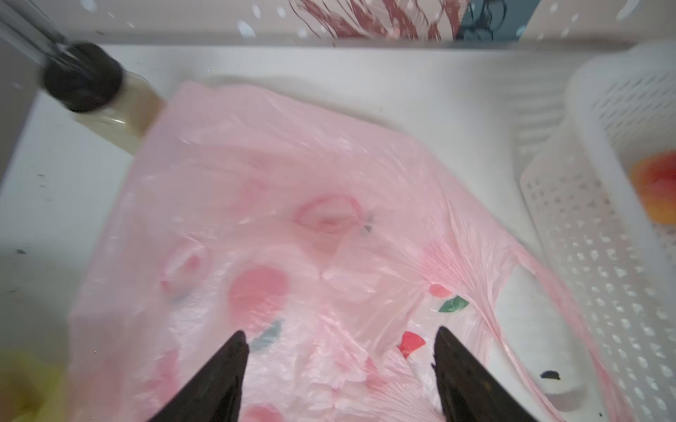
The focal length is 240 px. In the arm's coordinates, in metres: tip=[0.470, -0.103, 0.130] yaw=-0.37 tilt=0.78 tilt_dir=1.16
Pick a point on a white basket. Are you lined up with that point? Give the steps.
White basket: at (604, 245)
Going straight down, the gripper lands at: (331, 311)
Gap right in the picture ≈ 0.179 m
Gap up in the picture ≈ 0.043 m
Picture right, in the arm's axes = (cos(yaw), sin(yaw)) = (cos(-0.37), sin(-0.37)) = (0.932, -0.362)
Picture up, in the arm's axes = (-sin(yaw), cos(yaw)) = (0.362, 0.932)
Move = gap right · picture right + gap up · picture up = 0.179 · (0.932, -0.362) + 0.043 · (0.362, 0.932) = (0.182, -0.025) m
Goal = tip + move = (0.470, -0.103) + (0.182, -0.025) = (0.652, -0.128) m
Length of the move = √(0.182² + (-0.025)²) = 0.184 m
Lined up (within 0.02 m)? 0.184 ≥ 0.02, so no
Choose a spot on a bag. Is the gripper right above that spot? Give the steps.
Bag: at (292, 226)
Going straight down, the gripper lands at: (331, 311)
Gap right in the picture ≈ -0.039 m
Gap up in the picture ≈ 0.072 m
Picture right, in the arm's axes = (cos(yaw), sin(yaw)) = (cos(-0.37), sin(-0.37)) = (0.932, -0.362)
Picture up, in the arm's axes = (-sin(yaw), cos(yaw)) = (0.362, 0.932)
Move = gap right · picture right + gap up · picture up = -0.039 · (0.932, -0.362) + 0.072 · (0.362, 0.932) = (-0.010, 0.081) m
Goal = tip + move = (0.470, -0.103) + (-0.010, 0.081) = (0.460, -0.022) m
Length of the move = √((-0.010)² + 0.081²) = 0.082 m
Lined up (within 0.02 m)? 0.082 ≥ 0.02, so no
